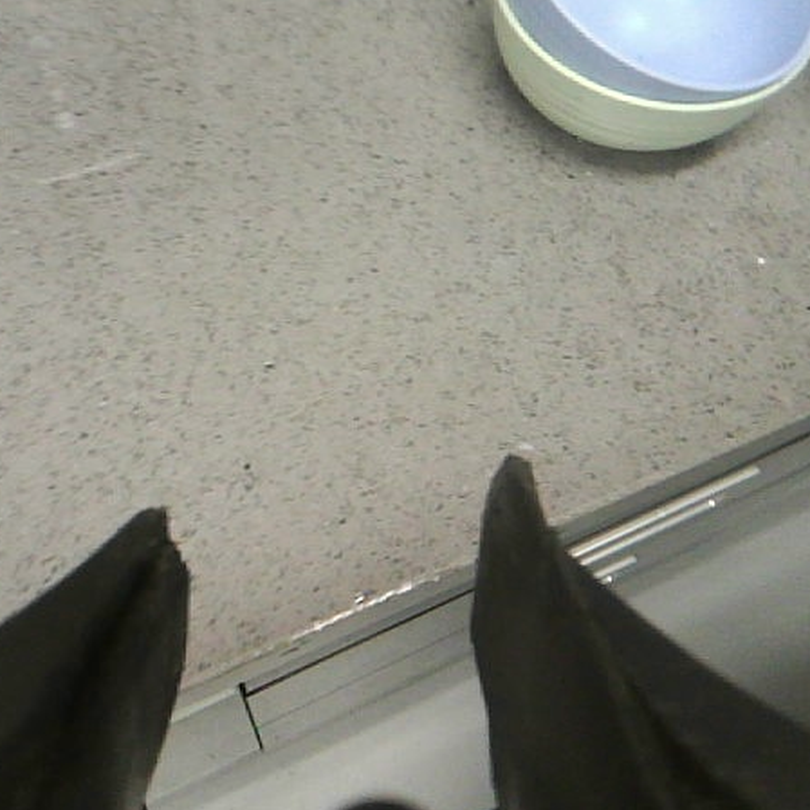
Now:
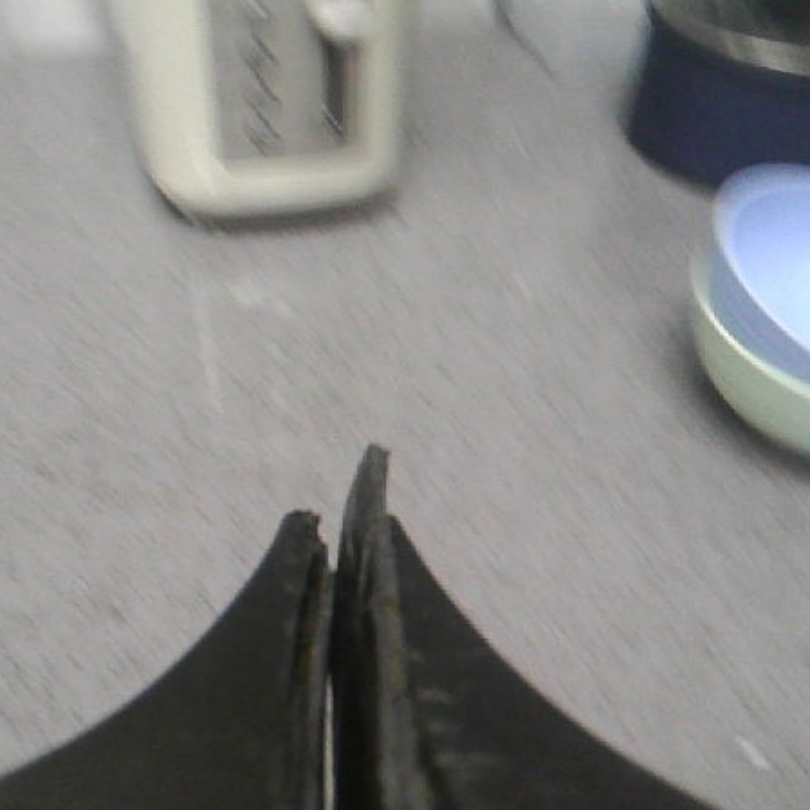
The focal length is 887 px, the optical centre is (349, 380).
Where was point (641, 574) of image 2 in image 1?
[436, 294]
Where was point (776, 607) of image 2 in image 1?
[560, 307]
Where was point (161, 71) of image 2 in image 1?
out of view
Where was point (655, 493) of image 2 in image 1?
[452, 205]
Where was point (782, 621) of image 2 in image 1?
[564, 320]
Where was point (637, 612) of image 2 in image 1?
[431, 333]
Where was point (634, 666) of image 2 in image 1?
[427, 386]
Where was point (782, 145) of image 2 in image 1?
out of view
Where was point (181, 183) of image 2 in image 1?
out of view
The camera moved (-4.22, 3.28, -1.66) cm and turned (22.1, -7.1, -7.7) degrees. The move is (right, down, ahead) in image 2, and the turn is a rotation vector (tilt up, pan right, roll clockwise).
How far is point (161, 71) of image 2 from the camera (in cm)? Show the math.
Same point in image 1: out of view, so can't triangulate
Depth ~ 46.0 cm
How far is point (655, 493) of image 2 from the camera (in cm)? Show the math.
Same point in image 1: (452, 205)
Lens distortion: small
Corrected for the turn = (452, 205) rotated by (-22.1, 7.1, 7.7) degrees = (567, 574)
Disparity in x = 567 - 655 = -88 px
Pixels from centre = 567 - 349 = 218 px
Depth = (focal length * move right - pixels from centre * move ahead) / disparity = (887 * (-4.22) - 218 * (-1.66)) / (-88) = (-3743.14 - (-361.88)) / (-88) = -3381.26 / (-88) = 38.4 cm
